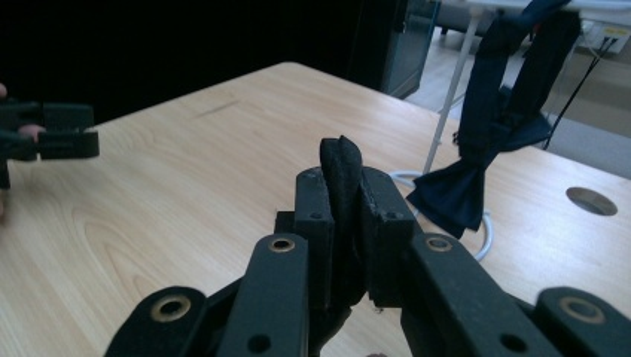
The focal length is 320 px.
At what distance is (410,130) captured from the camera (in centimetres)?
47.5

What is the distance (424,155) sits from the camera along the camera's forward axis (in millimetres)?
422

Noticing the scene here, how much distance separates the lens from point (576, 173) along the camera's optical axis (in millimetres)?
414

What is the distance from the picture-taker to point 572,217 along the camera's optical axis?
1.135 ft

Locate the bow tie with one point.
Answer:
[475,182]

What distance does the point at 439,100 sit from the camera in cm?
212.8

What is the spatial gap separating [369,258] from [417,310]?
0.02 meters

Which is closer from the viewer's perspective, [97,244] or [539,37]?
[539,37]

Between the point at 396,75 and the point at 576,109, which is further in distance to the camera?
the point at 396,75

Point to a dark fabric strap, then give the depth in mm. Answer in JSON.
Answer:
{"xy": [340, 159], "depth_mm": 101}

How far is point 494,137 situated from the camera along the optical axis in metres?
0.22

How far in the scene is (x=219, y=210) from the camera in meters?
0.33

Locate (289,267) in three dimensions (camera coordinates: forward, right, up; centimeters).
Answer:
(6.4, -0.5, -1.8)

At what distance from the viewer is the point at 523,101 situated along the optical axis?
0.20 m

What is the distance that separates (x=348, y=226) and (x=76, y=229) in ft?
1.01

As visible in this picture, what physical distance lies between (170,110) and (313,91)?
0.766ft

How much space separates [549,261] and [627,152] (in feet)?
6.68

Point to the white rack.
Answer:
(454, 85)

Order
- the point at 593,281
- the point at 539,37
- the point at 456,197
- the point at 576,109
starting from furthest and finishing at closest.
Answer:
the point at 576,109, the point at 593,281, the point at 456,197, the point at 539,37

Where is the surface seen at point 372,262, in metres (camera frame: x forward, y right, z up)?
(0.079, 0.014, -0.021)
